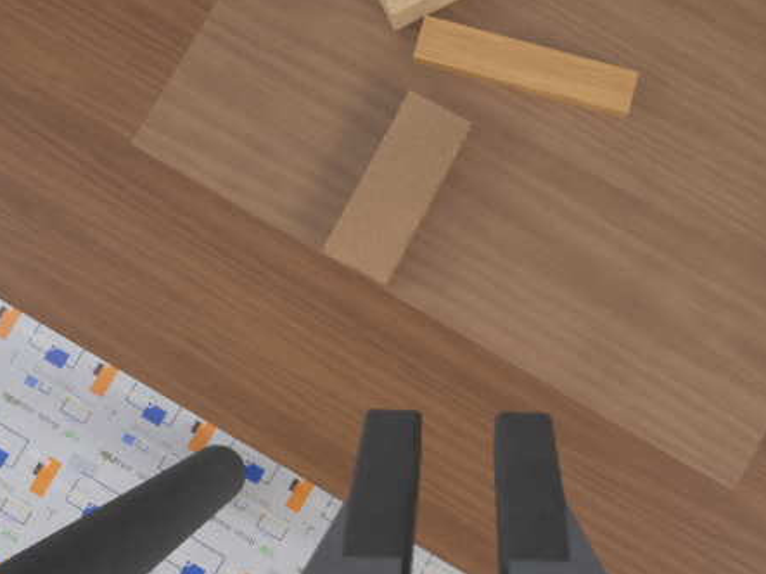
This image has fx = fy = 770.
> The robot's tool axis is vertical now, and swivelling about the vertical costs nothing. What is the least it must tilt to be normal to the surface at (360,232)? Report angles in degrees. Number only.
0
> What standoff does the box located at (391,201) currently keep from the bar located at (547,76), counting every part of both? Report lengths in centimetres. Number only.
2.1
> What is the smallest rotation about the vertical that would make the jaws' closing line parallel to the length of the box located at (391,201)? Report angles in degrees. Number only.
63
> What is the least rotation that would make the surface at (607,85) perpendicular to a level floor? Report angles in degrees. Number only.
90
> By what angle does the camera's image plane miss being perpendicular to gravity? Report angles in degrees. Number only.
5
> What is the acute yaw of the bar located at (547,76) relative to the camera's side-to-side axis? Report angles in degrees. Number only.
15
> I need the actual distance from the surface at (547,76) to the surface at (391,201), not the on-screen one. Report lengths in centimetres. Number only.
11.3
